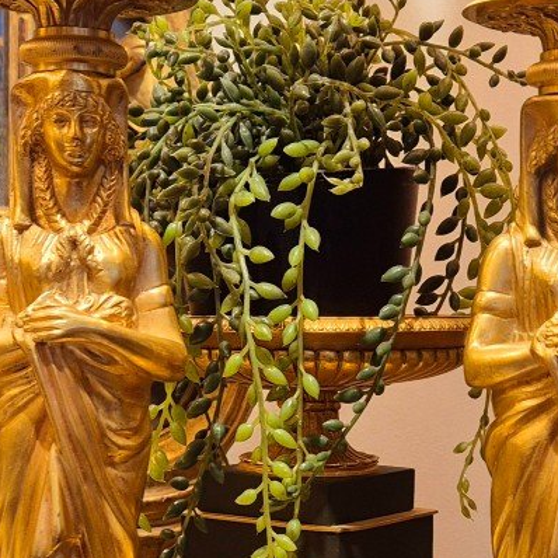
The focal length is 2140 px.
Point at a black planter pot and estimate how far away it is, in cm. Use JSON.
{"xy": [349, 240], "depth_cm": 58.5}
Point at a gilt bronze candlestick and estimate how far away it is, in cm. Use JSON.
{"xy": [70, 456], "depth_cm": 46.8}
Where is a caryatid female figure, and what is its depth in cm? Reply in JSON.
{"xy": [70, 466], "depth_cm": 46.8}
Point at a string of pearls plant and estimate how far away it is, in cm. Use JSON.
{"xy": [272, 178], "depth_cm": 57.4}
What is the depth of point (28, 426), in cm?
47.0
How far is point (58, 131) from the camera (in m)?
0.47
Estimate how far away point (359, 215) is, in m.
0.58
